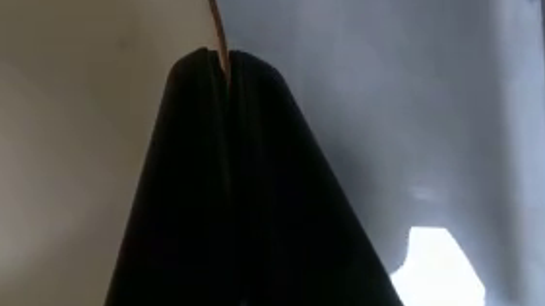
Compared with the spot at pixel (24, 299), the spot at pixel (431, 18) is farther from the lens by 45.2 cm.
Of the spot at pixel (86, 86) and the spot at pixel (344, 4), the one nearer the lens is the spot at pixel (86, 86).
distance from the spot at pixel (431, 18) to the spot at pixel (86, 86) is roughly 50.4 cm
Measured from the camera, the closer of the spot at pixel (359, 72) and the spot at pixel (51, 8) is the spot at pixel (51, 8).
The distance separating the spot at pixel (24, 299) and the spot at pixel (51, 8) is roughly 7.7 cm.
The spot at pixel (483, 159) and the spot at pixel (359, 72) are 14.3 cm apart.
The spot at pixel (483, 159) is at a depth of 65.0 cm.
